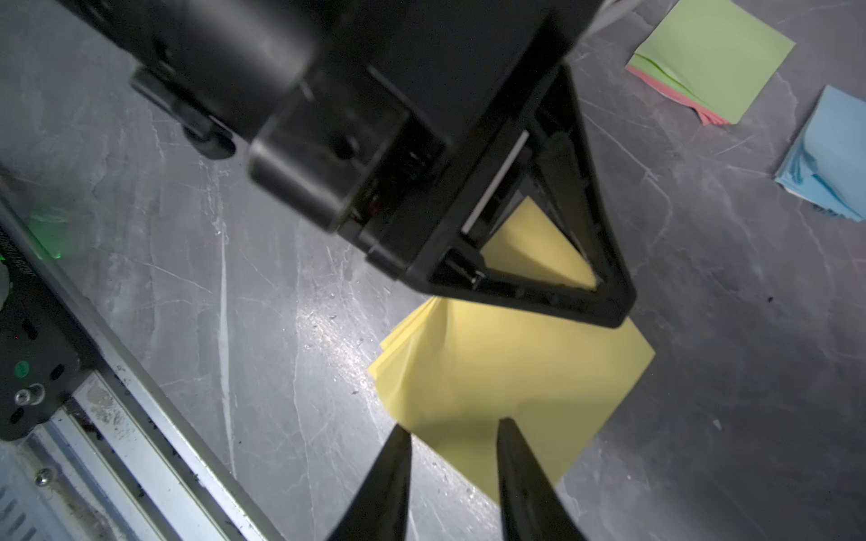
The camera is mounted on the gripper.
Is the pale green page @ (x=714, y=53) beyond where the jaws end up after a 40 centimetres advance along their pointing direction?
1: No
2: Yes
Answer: 1
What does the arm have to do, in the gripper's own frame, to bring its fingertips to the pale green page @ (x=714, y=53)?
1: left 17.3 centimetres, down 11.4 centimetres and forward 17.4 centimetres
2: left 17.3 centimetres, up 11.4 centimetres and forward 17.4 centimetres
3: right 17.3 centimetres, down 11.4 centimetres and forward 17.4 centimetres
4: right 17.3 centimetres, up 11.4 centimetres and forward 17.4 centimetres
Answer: 4
